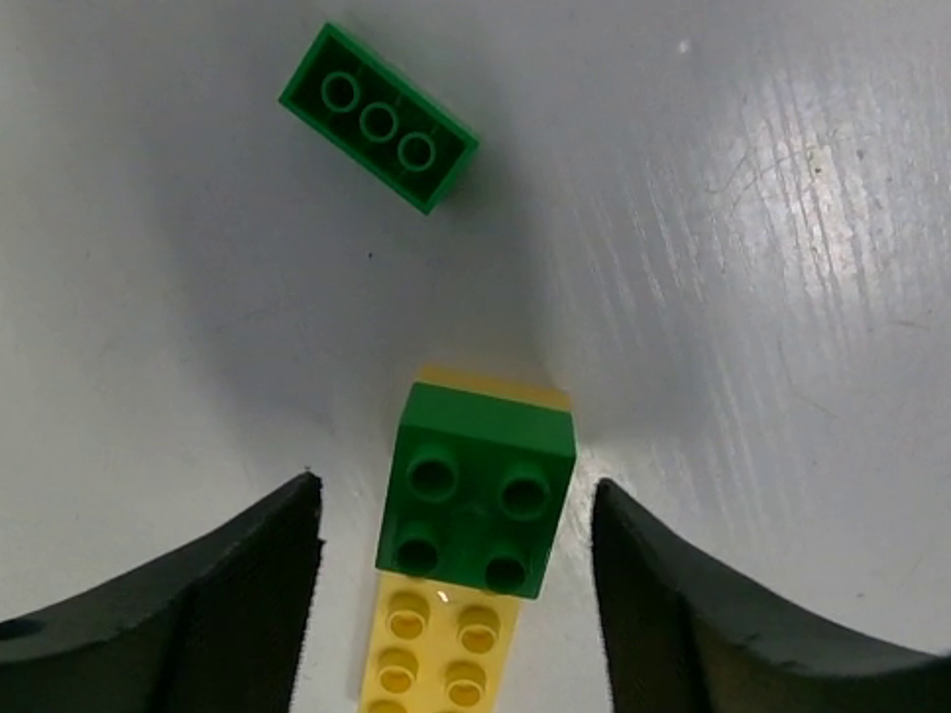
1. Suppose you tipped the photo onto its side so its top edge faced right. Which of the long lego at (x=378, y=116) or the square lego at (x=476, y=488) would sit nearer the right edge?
the long lego
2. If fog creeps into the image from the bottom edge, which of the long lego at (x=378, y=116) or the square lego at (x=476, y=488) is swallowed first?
the square lego
